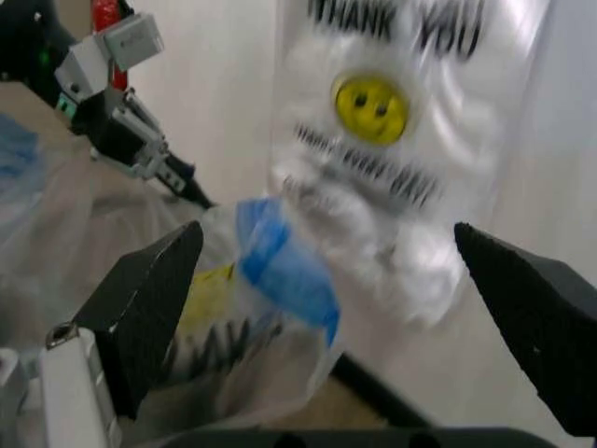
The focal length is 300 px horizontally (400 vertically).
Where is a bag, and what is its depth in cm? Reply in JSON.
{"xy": [398, 93], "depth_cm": 38.4}
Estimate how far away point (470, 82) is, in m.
0.318
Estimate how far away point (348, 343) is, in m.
0.548
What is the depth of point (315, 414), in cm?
51.2
